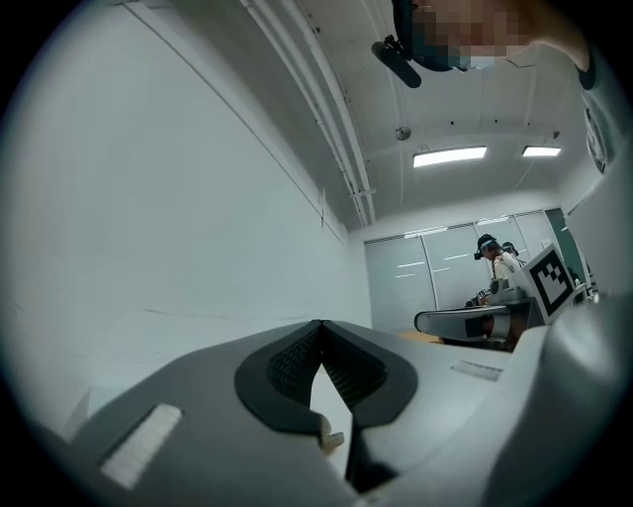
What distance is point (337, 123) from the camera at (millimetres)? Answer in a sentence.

The camera is separated from point (337, 123) by 1206 mm.

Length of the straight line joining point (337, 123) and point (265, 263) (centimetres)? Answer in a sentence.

Measured point to point, point (337, 123) and point (265, 263) are 148.6 cm apart.

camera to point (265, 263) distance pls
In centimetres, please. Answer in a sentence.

The z-distance from the camera to point (265, 263) is 77.8 cm.

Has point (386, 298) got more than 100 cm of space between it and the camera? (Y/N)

Y

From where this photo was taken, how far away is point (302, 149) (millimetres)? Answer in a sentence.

The estimated depth of point (302, 149) from the camera is 1534 mm.

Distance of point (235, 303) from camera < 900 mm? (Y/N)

Y

